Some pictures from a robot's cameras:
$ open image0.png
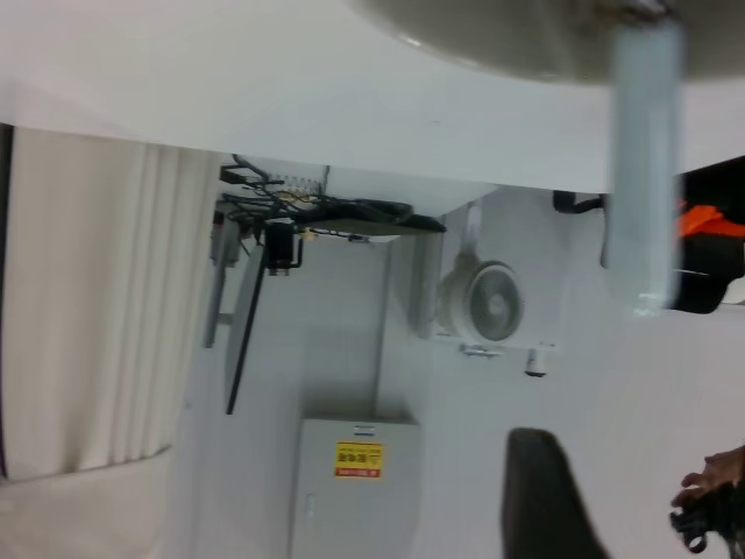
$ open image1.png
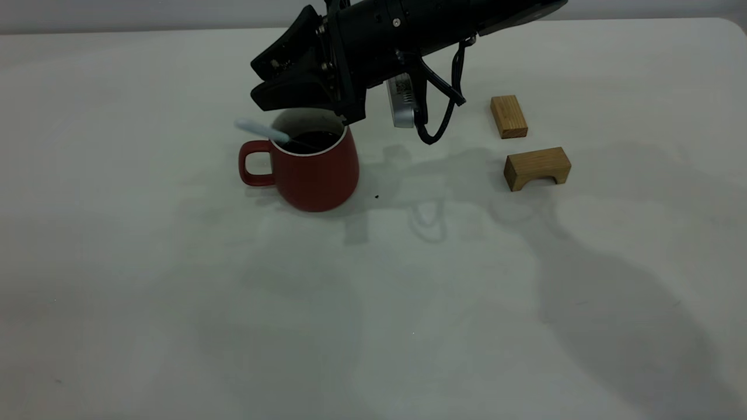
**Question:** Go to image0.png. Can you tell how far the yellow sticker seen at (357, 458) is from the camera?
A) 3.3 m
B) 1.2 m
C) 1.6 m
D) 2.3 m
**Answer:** D) 2.3 m

